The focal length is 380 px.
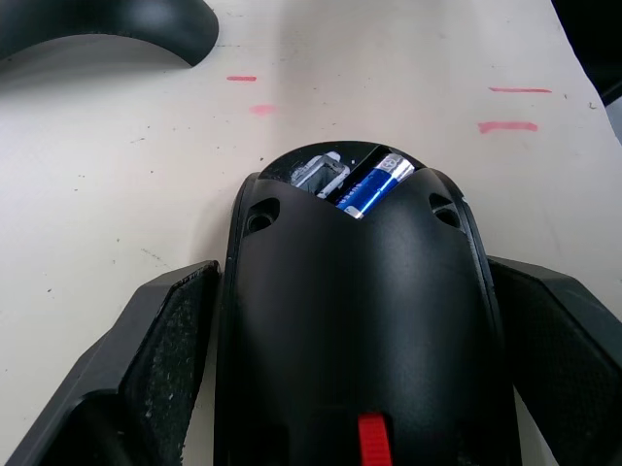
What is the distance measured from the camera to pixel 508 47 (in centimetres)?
16.5

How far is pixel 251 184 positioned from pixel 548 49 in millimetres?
150

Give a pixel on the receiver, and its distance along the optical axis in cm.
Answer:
(319,172), 10.1 cm

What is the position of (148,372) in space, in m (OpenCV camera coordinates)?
(-0.026, 0.023, 0.061)

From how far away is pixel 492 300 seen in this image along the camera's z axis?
8.0cm

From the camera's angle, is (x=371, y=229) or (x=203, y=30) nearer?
(x=371, y=229)

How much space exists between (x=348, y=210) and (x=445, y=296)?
0.100ft

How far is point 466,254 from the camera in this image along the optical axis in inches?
3.39

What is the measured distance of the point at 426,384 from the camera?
2.84 inches

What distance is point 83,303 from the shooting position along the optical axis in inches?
4.14

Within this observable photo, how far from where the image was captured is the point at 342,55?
6.43 inches

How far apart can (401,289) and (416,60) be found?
120mm

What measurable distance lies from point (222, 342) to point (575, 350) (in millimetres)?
63

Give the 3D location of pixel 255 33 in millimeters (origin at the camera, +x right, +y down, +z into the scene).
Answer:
(-26, -90, 173)

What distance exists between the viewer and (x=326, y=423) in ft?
0.22

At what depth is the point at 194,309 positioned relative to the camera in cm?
8.4

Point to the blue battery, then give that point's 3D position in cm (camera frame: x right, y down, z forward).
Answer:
(370, 184), at (1.5, -1.2, 9.9)

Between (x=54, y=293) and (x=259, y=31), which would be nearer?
(x=54, y=293)
